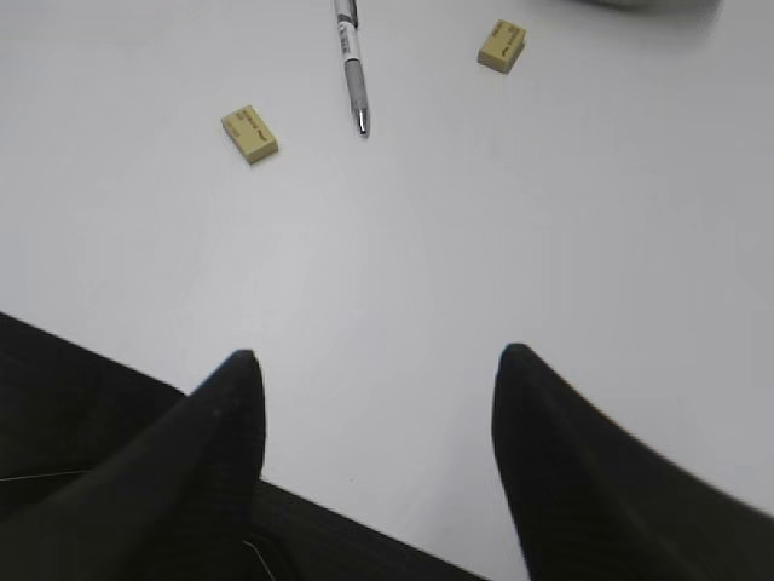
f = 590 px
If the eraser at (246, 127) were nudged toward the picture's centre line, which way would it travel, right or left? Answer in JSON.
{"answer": "right"}
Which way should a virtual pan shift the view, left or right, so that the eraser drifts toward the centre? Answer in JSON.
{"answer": "left"}
